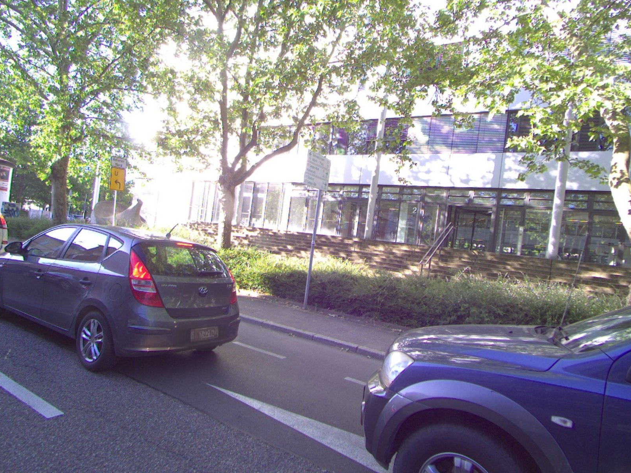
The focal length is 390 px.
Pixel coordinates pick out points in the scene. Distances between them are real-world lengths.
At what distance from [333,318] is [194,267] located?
183 inches

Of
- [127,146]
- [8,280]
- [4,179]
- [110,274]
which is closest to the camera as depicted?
[110,274]

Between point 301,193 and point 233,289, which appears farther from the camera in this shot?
point 301,193

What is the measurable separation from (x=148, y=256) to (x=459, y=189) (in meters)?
19.0

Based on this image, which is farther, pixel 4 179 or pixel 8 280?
pixel 4 179

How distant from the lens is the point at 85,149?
2230 centimetres

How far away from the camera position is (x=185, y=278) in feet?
13.6

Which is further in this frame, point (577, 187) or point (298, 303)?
point (577, 187)

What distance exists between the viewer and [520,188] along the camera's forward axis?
62.1ft

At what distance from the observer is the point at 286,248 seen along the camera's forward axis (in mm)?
18543

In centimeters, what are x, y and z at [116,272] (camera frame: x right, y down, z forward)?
(-208, 36, 401)

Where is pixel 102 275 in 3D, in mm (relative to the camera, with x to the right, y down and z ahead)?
(-2240, 397, 4028)

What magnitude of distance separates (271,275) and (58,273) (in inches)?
240

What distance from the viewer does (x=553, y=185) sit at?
18.3 m

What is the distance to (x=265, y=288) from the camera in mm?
10289

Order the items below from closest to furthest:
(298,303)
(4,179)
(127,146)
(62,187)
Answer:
(298,303) < (62,187) < (127,146) < (4,179)

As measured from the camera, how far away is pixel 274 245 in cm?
1890

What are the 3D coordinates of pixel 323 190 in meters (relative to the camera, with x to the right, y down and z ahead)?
(0.19, -1.05, 9.31)

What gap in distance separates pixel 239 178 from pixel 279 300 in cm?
413

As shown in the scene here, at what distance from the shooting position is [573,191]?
17995mm

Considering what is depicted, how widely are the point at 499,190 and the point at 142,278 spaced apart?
19145 mm

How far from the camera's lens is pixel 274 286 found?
1002cm

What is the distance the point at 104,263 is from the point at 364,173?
65.7 feet
